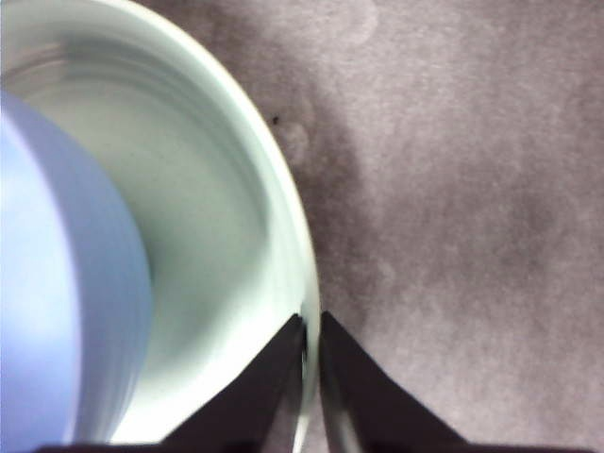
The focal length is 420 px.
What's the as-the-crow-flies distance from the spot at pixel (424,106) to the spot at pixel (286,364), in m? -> 0.086 meters
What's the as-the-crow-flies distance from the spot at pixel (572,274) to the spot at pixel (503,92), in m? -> 0.055 meters
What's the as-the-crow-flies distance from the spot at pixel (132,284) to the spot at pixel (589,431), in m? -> 0.135 meters
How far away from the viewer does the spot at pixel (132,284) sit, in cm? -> 11.9 centimeters
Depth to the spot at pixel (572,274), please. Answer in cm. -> 12.0 centimeters
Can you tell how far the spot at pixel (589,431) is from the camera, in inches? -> 4.7 inches
